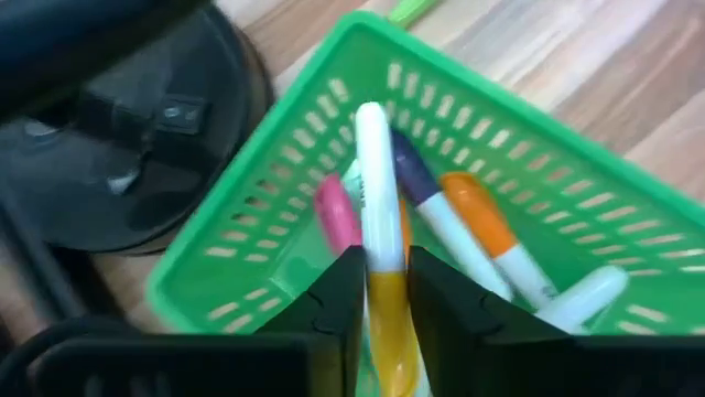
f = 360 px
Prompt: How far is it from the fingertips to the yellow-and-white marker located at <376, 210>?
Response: The gap is 1.9 centimetres.

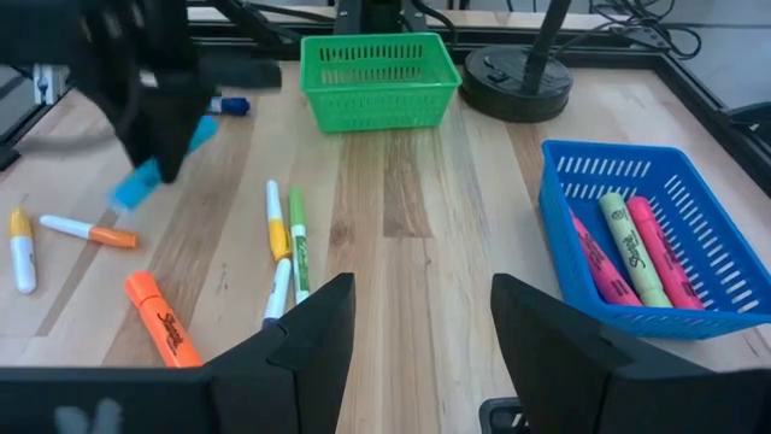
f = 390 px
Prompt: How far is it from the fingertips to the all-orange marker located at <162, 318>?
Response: The gap is 21.1 centimetres.

